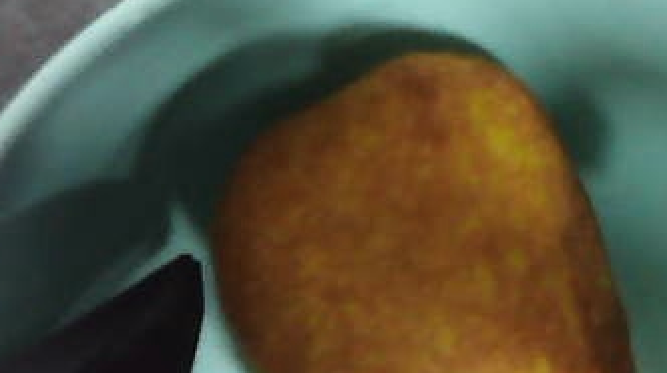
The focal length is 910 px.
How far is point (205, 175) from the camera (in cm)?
13.9
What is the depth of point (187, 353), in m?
0.117
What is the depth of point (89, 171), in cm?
11.2
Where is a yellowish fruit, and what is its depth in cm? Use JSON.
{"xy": [424, 297], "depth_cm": 11.1}
